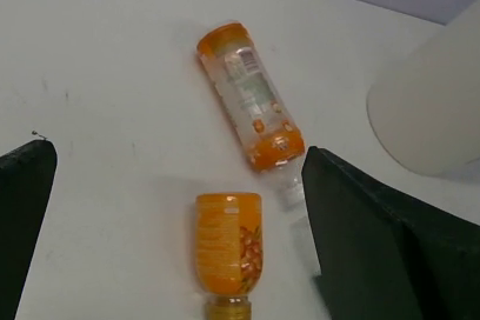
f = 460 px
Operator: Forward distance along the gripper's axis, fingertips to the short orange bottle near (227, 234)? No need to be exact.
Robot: 9 cm
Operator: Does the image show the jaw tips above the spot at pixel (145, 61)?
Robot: no
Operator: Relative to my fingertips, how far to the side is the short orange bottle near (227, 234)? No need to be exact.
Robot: 3 cm right
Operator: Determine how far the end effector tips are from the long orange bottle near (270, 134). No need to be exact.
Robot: 35 cm
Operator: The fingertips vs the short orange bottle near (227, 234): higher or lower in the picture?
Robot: higher
